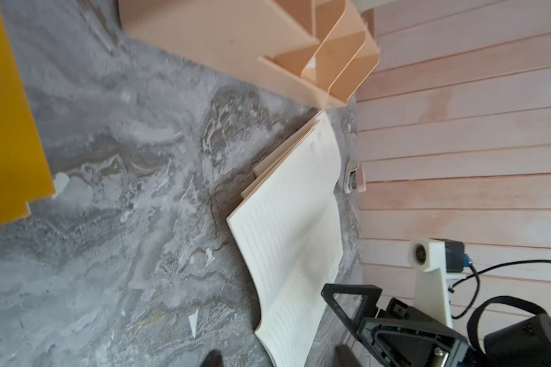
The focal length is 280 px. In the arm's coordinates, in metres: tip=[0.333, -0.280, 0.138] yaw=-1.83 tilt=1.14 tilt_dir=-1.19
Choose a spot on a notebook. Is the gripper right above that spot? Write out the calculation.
Notebook: pixel (285, 220)
Spot straight below the gripper: (90, 310)
Error right in the picture ≈ 0.178 m
Error up in the picture ≈ 0.051 m
Picture right, in the arm's axes = (cos(yaw), sin(yaw)) = (cos(-1.83), sin(-1.83)) = (-0.256, -0.967)
Picture up, in the arm's axes = (-sin(yaw), cos(yaw)) = (0.967, -0.256)
Move = error right × picture right + error up × picture up = 0.178 × (-0.256, -0.967) + 0.051 × (0.967, -0.256) = (0.004, -0.185) m
Target = tip + move = (0.333, -0.280) + (0.004, -0.185) = (0.337, -0.465) m
Length of the move = √(0.004² + (-0.185)²) = 0.185 m
Lined up (within 0.02 m)? 0.185 ≥ 0.02, so no
